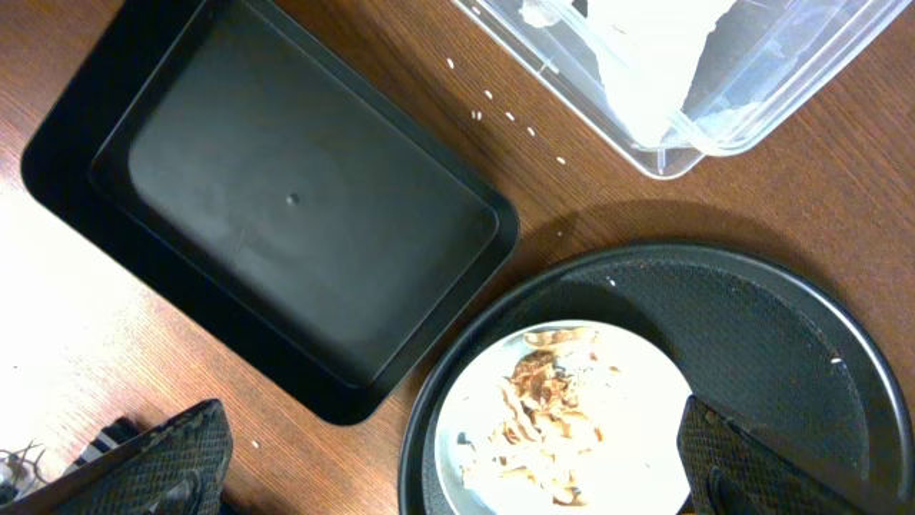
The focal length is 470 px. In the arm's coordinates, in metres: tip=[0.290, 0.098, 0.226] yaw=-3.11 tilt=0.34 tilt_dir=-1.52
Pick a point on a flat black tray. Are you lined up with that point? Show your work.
Flat black tray: at (286, 215)
Going straight down, the gripper lands at: (459, 268)
Gap right in the image: about -0.122 m
Gap up in the image: about 0.038 m
Image right, in the arm's axes = (cos(yaw), sin(yaw)) = (cos(-3.11), sin(-3.11)) = (-1.000, -0.032)
Image up, in the arm's axes = (-sin(yaw), cos(yaw)) = (0.032, -1.000)
Move = gap right * image right + gap up * image up = -0.122 * (-1.000, -0.032) + 0.038 * (0.032, -1.000) = (0.123, -0.034) m
New position = tip + move = (0.290, 0.098) + (0.123, -0.034) = (0.413, 0.064) m
Distance to move = sqrt(0.123^2 + (-0.034)^2) = 0.128 m
Lined up (within 0.02 m)? 0.128 >= 0.02, so no
